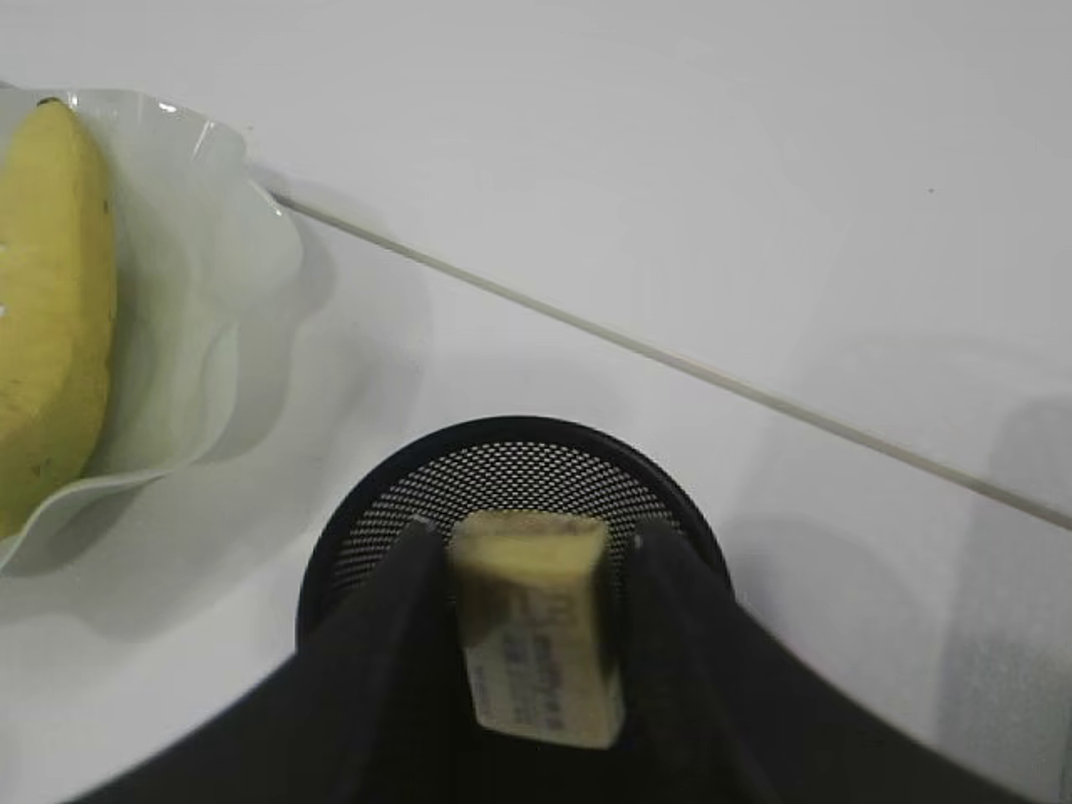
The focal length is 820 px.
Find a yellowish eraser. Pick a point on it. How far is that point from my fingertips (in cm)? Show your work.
Where the fingertips would meet: pixel (531, 543), depth ≈ 12.1 cm
Yellowish eraser: pixel (530, 570), depth ≈ 10.7 cm
Forward = object depth - fingertip depth = 10.7 - 12.1 = -1.4 cm
Right of the fingertips ≈ 0.0 cm
Down from the fingertips ≈ 0.0 cm
Straight-line distance = √(forward² + right² + down²) = √((-1.4)² + 0.0² + 0.0²) = 1.4 cm
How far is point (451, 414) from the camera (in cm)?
31.0
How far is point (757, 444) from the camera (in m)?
0.30
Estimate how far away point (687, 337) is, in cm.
33.0
